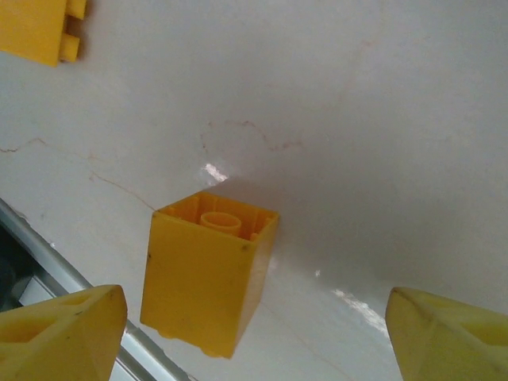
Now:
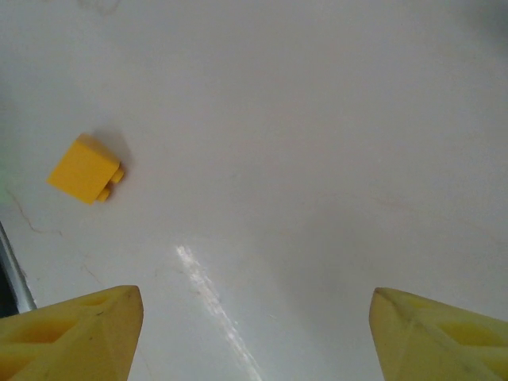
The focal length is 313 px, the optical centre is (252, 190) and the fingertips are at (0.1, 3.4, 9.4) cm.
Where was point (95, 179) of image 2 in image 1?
[47, 17]
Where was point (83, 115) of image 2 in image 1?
out of view
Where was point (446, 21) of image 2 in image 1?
out of view
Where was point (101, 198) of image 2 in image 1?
[67, 55]
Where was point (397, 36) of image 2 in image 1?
out of view
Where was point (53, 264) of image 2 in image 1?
[52, 188]
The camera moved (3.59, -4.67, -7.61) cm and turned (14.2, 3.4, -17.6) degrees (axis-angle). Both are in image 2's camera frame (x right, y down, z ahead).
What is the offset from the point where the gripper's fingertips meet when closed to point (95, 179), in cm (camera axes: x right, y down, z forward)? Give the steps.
Match in image 1: (47, 17)
Lens distortion: small
Without the rotation = (47, 17) rotated by (-14.2, -3.4, 17.6) degrees = (92, 53)
Shift in y = 53 − 179 = -126 px
Pixels from centre = 53 − 190 = -137 px
Depth = (focal length × move down − pixels from centre × move ahead) / shift = (313 × (-4.67) − (-137) × (-7.61)) / (-126) = (-1461.71 − 1042.57) / (-126) = -2504.28 / (-126) = 19.9 cm
Right of the camera = (x − centre x) × depth / focal length = (95 − 252) × 19.9 / 313 = -10.0 cm
Down from the camera = (y − centre y) × depth / focal length = (179 − 190) × 19.9 / 313 = -0.7 cm
Offset = (right, down, depth) − fingertips = (-10.0, -0.7, 19.9) − (0.1, 3.4, 9.4) = (-10.1, -4.1, 10.5) cm
Would closing now pinch that exact spot? no
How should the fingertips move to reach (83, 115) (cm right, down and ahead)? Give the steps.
Match in image 1: out of view, so can't triangulate
Depth ≈ 22.1 cm
Right of the camera = (x − centre x) × depth / focal length = (83 − 252) × 22.1 / 313 = -11.9 cm
Down from the camera = (y − centre y) × depth / focal length = (115 − 190) × 22.1 / 313 = -5.3 cm
Offset = (right, down, depth) − fingertips = (-11.9, -5.3, 22.1) − (0.1, 3.4, 9.4) = (-12.0, -8.7, 12.7) cm
Would closing now pinch that exact spot? no
